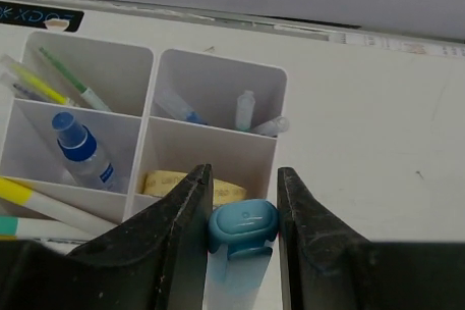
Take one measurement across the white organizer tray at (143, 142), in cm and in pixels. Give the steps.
Real size ≈ 18.9 cm
Edge pixels: (11, 111), (272, 158)
Size in the image = √((272 − 11)² + (158 − 111)²) = 265 px
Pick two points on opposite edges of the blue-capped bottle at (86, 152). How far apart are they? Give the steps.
Real size ≈ 2.7 cm
Edge pixels: (66, 165), (99, 145)
Size in the image = √((99 − 66)² + (165 − 145)²) = 39 px
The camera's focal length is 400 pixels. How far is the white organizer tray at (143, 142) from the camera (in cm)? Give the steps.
Depth = focal length × real size ÷ size in the image = 400 × 18.9 ÷ 265 = 28.5 cm
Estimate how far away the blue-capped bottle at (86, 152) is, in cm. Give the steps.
Depth = focal length × real size ÷ size in the image = 400 × 2.7 ÷ 39 = 27.7 cm
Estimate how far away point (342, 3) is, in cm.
51.1
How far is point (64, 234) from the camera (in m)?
0.294
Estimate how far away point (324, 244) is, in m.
0.077
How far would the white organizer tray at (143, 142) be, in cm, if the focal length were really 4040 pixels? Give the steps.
Depth = focal length × real size ÷ size in the image = 4040 × 18.9 ÷ 265 = 288.1 cm
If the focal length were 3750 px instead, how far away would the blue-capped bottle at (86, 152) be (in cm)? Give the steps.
Depth = focal length × real size ÷ size in the image = 3750 × 2.7 ÷ 39 = 259.6 cm
